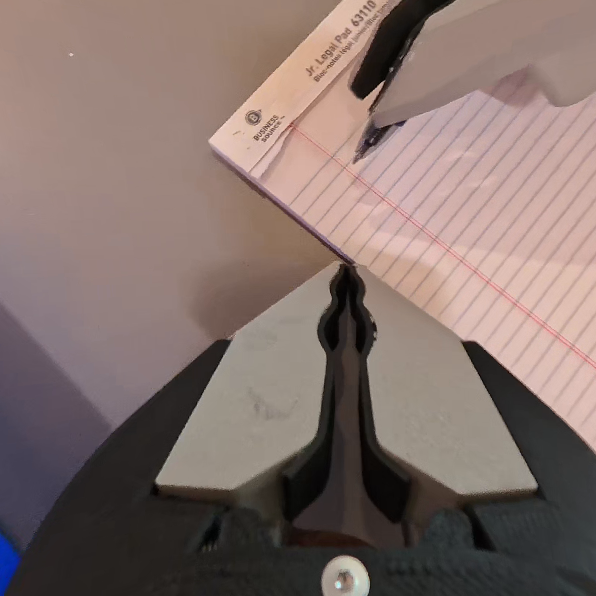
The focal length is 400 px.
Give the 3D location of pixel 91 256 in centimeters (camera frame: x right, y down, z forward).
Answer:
(-7.7, -1.6, 16.6)

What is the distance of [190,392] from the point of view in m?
0.09

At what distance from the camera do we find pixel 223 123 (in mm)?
169

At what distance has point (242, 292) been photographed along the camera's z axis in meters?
0.16

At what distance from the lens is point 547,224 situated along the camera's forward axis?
5.83 inches

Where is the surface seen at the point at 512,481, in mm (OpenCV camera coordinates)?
(35, 30, 61)

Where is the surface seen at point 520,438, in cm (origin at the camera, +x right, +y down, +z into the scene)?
(4.0, 2.5, 6.8)

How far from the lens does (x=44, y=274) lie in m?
0.17

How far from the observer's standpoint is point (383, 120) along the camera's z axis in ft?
0.38

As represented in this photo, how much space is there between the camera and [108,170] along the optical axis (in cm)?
17.1

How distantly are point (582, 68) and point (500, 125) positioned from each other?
4.7cm

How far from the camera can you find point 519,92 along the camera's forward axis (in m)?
0.16

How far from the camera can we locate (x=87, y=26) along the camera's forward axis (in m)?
0.18

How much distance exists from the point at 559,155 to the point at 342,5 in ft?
0.36
